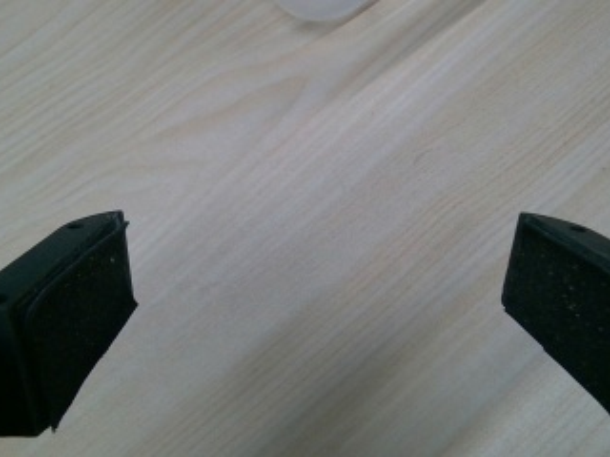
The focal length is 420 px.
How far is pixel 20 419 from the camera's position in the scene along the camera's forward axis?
0.06 metres

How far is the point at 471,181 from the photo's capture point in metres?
0.15

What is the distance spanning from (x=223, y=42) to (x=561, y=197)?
0.15 m

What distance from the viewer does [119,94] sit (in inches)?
7.14

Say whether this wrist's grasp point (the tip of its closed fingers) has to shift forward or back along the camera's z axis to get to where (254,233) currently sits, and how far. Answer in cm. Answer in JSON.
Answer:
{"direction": "forward", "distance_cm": 4.1}

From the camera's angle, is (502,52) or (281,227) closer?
(281,227)

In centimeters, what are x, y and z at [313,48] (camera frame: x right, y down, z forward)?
(0.4, -7.9, 18.2)

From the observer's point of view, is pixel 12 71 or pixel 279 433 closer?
pixel 279 433

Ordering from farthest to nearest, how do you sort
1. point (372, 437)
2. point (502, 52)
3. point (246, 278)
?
1. point (502, 52)
2. point (246, 278)
3. point (372, 437)

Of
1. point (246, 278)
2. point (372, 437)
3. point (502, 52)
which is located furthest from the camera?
point (502, 52)

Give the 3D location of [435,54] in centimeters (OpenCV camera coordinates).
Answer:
(5.5, -7.3, 17.6)

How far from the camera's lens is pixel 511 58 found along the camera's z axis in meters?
0.17

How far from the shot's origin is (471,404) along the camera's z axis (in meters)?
0.13

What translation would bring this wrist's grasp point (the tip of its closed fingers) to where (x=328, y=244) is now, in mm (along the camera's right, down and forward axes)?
(3, 4, 37)

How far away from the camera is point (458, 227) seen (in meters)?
0.15

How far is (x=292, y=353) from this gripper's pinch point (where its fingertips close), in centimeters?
4.7

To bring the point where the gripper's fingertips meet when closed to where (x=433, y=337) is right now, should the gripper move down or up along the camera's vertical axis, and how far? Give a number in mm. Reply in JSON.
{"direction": "down", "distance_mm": 33}

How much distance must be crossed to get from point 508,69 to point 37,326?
182 mm

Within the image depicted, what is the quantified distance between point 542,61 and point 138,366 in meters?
0.19

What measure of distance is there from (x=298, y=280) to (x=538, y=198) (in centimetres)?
9.0

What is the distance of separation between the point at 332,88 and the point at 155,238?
9.4cm

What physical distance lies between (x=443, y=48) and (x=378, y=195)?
0.243 feet

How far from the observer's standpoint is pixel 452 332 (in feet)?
0.44

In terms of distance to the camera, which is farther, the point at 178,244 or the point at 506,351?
the point at 178,244

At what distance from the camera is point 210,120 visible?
0.565ft

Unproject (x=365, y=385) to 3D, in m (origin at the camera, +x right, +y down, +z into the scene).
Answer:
(0.019, 0.050, 0.131)

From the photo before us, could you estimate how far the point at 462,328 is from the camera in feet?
0.44
